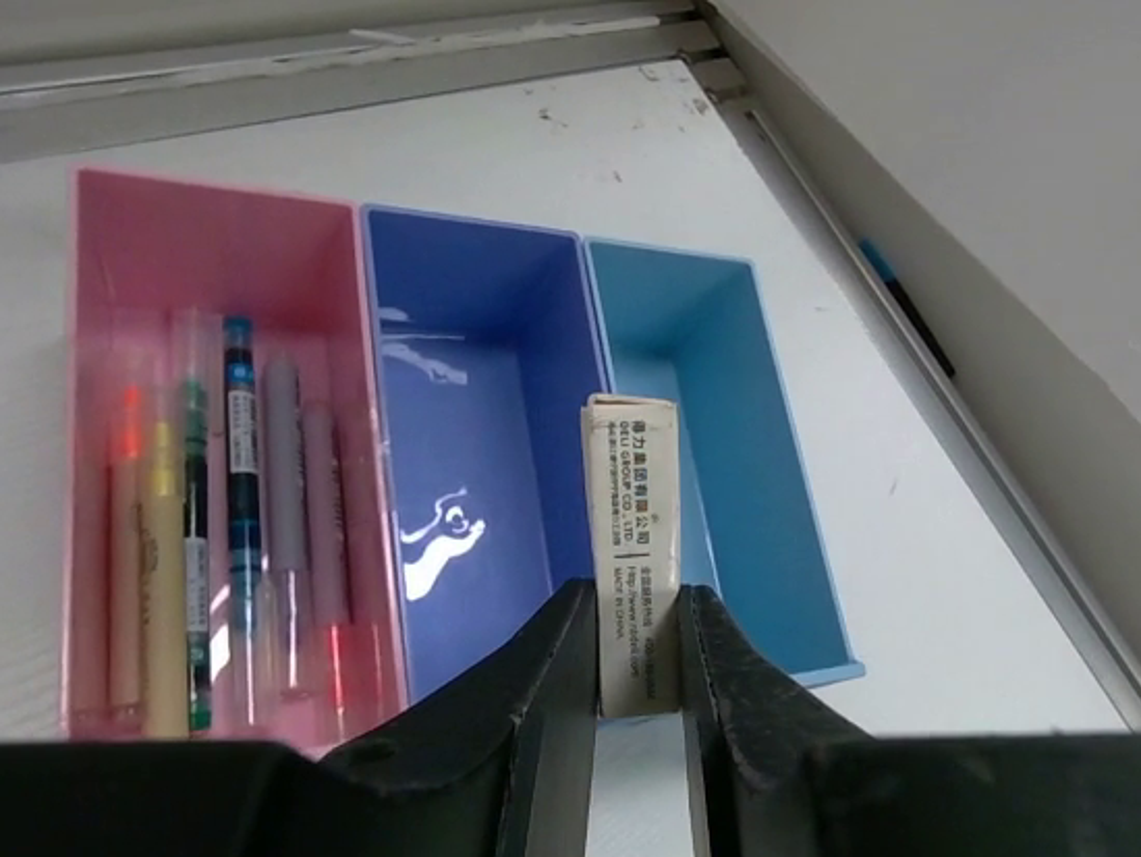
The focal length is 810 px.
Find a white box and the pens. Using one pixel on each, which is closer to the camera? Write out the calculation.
White box: at (635, 519), depth: about 13.9 cm
Pens: at (239, 519), depth: about 25.6 cm
Comparison: 13.9 < 25.6
Answer: white box
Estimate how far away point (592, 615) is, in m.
0.132
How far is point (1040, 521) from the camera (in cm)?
47.6
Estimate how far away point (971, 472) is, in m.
0.462
